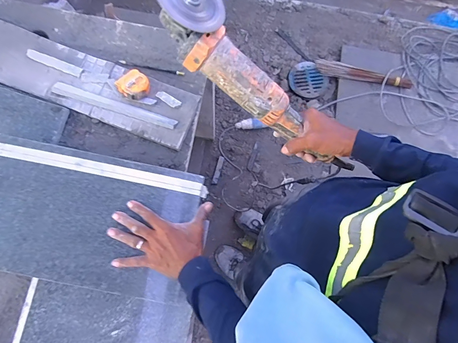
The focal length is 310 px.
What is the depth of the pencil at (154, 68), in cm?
69.9
